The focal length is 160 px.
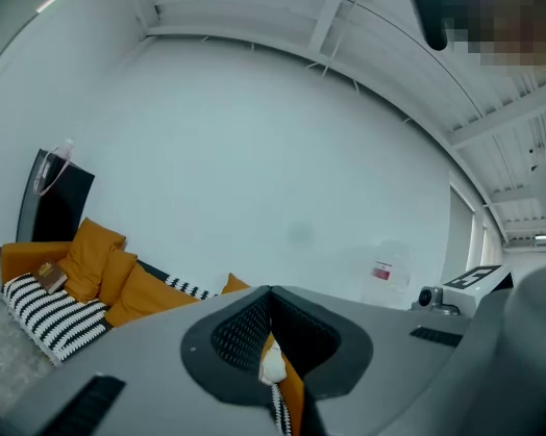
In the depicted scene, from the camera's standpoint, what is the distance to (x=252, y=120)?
1.00m

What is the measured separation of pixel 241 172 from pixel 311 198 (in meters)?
0.49

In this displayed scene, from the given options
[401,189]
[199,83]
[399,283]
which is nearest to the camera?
[399,283]

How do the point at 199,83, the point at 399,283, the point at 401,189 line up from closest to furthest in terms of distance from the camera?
the point at 399,283 → the point at 199,83 → the point at 401,189

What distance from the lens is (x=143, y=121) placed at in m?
0.87

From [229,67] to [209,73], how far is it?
0.19 meters

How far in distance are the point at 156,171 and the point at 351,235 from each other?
140.7cm

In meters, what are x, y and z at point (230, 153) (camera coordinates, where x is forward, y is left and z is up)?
(0.961, 0.276, 0.425)

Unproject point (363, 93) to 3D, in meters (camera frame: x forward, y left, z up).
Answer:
(1.216, -0.940, 1.267)

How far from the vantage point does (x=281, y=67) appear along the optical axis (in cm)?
109.8

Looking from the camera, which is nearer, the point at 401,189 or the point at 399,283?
the point at 399,283

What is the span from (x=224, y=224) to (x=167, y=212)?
0.38 m

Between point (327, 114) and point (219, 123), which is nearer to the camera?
point (219, 123)

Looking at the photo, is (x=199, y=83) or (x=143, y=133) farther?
(x=199, y=83)

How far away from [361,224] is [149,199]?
4.802 feet

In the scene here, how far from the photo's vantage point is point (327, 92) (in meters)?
1.14

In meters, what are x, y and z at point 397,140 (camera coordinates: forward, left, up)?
(1.219, -1.234, 0.741)

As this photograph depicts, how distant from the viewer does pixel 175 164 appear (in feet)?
2.94

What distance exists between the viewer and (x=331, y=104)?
1130 mm

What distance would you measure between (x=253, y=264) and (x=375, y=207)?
991 millimetres

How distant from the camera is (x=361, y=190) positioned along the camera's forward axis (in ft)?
3.57

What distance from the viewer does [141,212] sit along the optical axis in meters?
0.83

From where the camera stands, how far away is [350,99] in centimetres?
117.4
